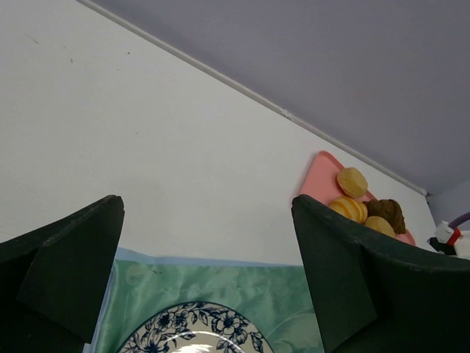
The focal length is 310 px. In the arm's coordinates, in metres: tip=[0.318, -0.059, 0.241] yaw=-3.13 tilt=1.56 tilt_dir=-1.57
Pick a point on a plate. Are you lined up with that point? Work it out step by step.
Plate: pixel (194, 327)
Spot straight below the gripper: (97, 305)
Error right in the picture ≈ 0.103 m
Error up in the picture ≈ -0.010 m
Picture right, in the arm's axes = (cos(yaw), sin(yaw)) = (cos(-3.13), sin(-3.13)) = (-1.000, -0.012)
Picture up, in the arm's axes = (-sin(yaw), cos(yaw)) = (0.012, -1.000)
Move = error right × picture right + error up × picture up = 0.103 × (-1.000, -0.012) + (-0.010) × (0.012, -1.000) = (-0.103, 0.009) m
Target = tip + move = (0.318, -0.059) + (-0.103, 0.009) = (0.215, -0.050) m
Distance to move = √((-0.103)² + 0.009²) = 0.103 m
Lined up (within 0.02 m)? 0.103 ≥ 0.02, so no
